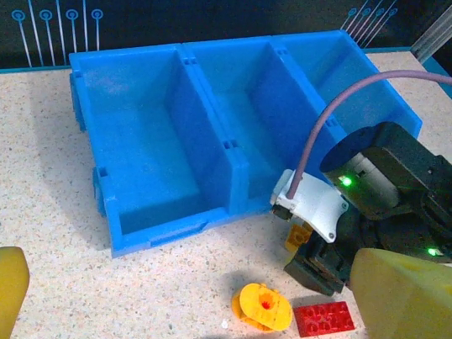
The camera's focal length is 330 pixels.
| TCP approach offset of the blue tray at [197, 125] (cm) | 33 |
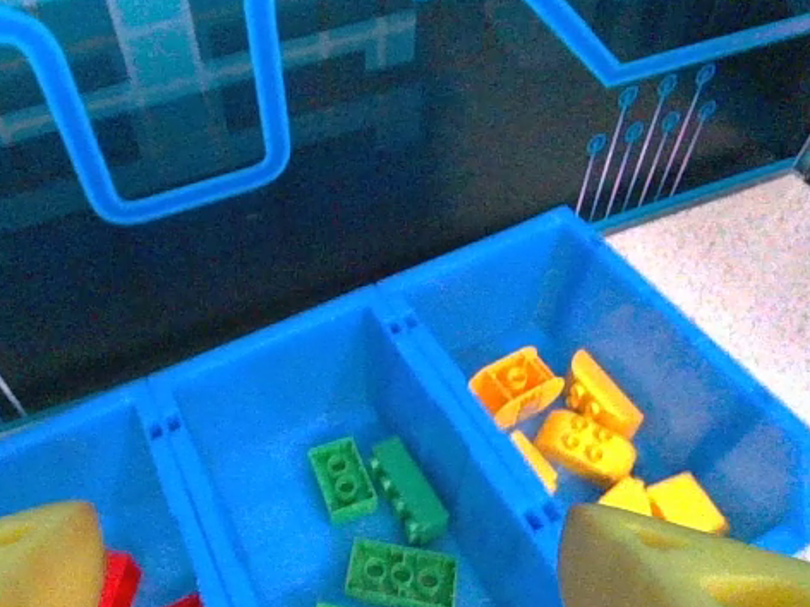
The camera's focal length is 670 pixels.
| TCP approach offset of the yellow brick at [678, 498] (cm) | 24 |
